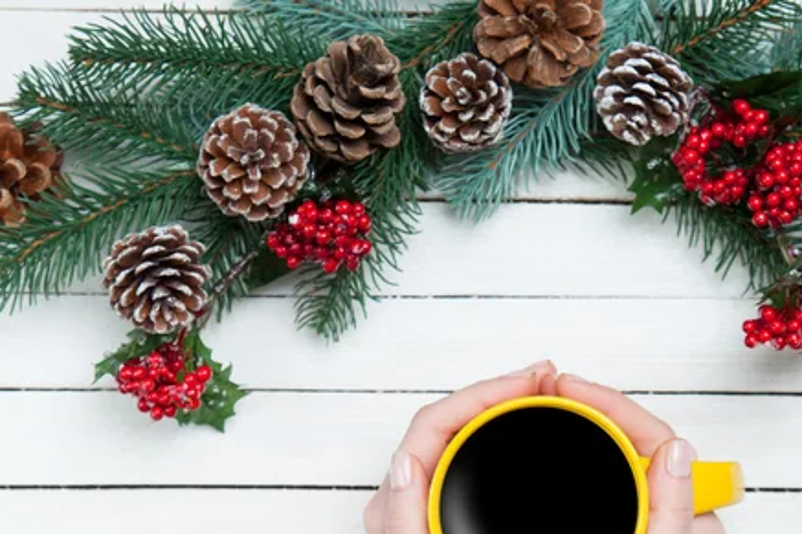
Query: open gripper how much for the pine cone located at (351, 100) in m? Roughly is fine.
Result: 0.05 meters
